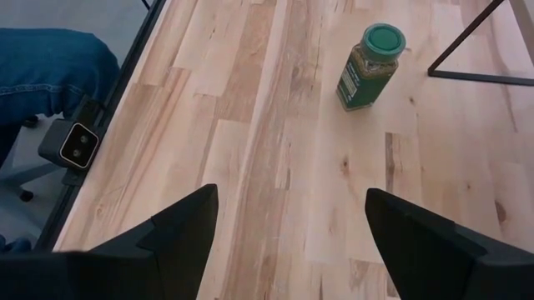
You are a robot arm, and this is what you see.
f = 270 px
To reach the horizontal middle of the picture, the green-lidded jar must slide left.
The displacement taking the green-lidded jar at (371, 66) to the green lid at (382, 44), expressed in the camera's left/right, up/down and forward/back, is 0.5 centimetres to the right, 1.7 centimetres up and 1.7 centimetres back.
